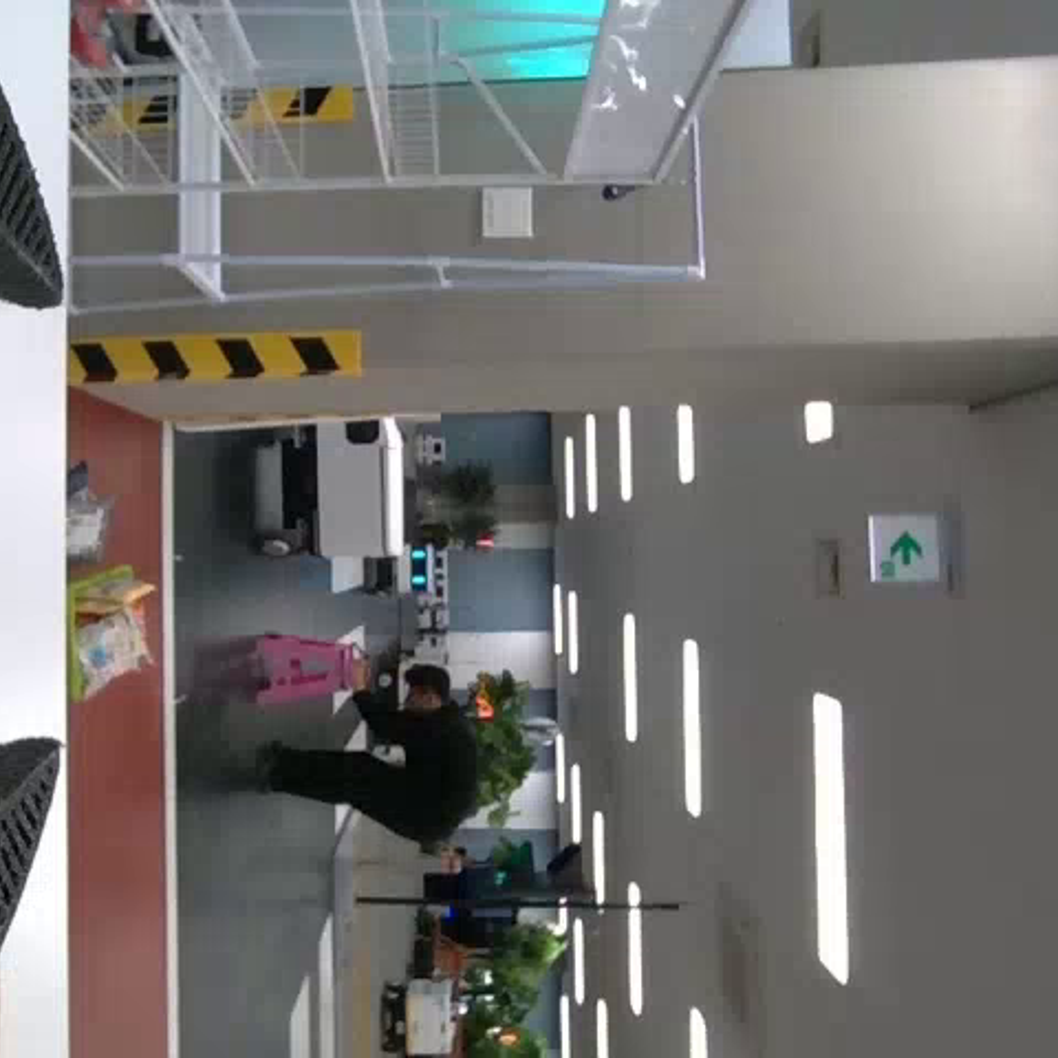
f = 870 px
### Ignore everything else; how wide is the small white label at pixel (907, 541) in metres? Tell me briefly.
Probably around 0.24 metres.

